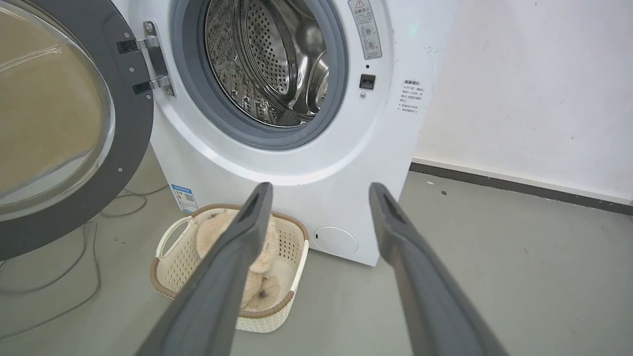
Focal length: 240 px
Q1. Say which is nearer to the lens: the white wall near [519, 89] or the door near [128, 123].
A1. the door

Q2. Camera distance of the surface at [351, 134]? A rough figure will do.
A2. 44 cm

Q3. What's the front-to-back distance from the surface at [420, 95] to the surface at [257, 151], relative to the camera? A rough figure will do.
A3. 18 cm

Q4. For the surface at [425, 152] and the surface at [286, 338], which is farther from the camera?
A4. the surface at [425, 152]

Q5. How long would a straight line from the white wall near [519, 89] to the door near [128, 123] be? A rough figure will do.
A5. 103 cm

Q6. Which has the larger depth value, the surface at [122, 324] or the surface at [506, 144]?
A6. the surface at [506, 144]

